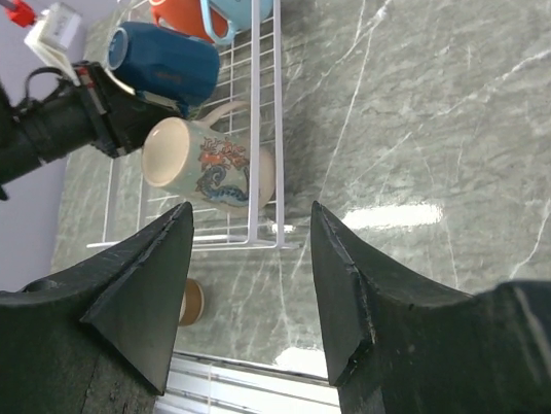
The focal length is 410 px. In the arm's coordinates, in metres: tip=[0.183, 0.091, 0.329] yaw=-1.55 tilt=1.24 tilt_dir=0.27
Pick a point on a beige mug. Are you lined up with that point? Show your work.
Beige mug: pixel (206, 168)
Spot straight below the gripper: (457, 257)
Offset right in the image ≈ -0.188 m
Offset up in the image ≈ 0.086 m
Image right, in the arm's axes = (cos(yaw), sin(yaw)) = (cos(-1.55), sin(-1.55)) = (0.021, -1.000)
Image up, in the arm's axes = (-sin(yaw), cos(yaw)) = (1.000, 0.021)
Move = offset right · image right + offset up · image up = -0.188 · (0.021, -1.000) + 0.086 · (1.000, 0.021) = (0.082, 0.190) m
New position = tip + move = (0.183, 0.091) + (0.082, 0.190) = (0.265, 0.281) m
Length of the move = √(0.082² + 0.190²) = 0.207 m
Lined up (within 0.02 m)? 0.207 ≥ 0.02, so no
